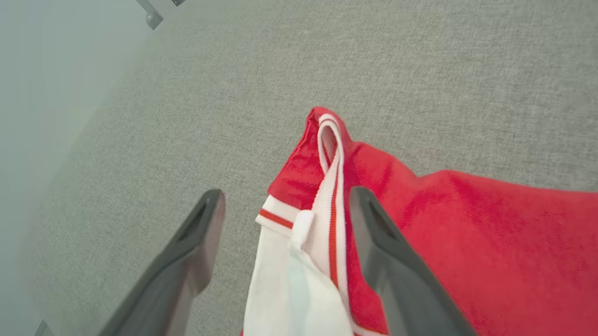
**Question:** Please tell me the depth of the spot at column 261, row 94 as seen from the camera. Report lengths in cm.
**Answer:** 27.6 cm.

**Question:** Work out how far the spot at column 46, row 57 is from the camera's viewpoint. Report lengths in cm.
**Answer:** 65.7 cm.

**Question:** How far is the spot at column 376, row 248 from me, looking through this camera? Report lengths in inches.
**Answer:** 3.2 in.

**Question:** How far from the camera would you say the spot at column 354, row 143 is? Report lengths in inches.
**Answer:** 7.6 in.

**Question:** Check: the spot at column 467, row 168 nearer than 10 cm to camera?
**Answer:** No.

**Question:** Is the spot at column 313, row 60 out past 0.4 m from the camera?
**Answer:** No.

